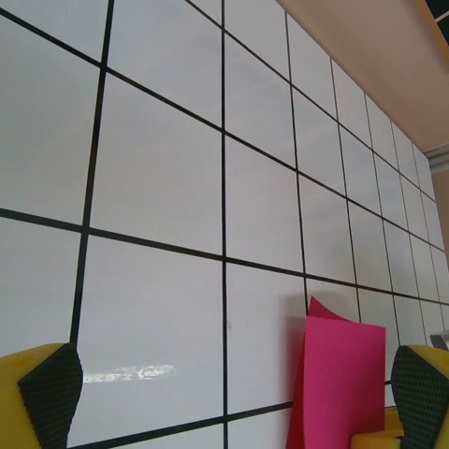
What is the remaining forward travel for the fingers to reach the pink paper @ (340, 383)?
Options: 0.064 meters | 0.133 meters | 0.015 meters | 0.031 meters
0.133 meters
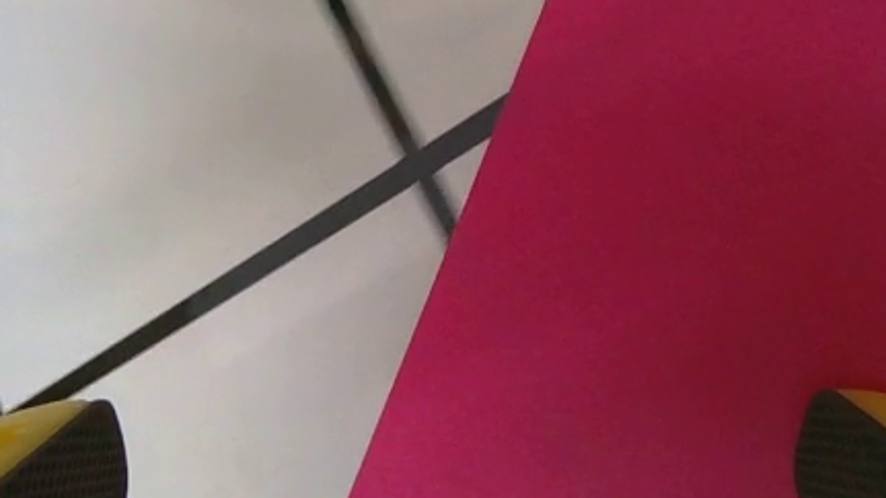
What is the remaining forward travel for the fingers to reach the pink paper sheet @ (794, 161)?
0.017 meters.
